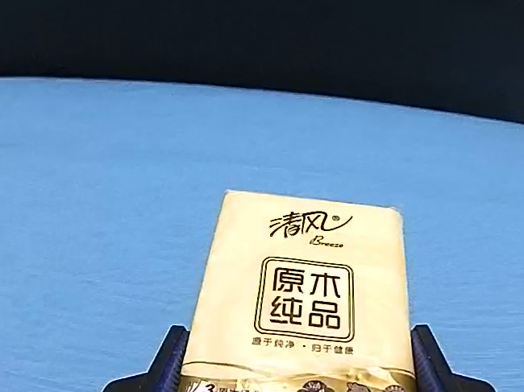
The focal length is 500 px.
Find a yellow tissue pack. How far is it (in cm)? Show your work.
Position in the image: (299, 361)
Edge pixels: (193, 320), (409, 344)
Apparent span = √((409 - 193)² + (344 - 320)²) = 217 px
Physical span ≈ 4.9 cm
Depth = focal length · physical span / apparent span = 500 · 4.9 / 217 = 11.3 cm
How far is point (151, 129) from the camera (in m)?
0.28
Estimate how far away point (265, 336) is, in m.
0.11
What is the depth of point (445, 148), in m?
0.30
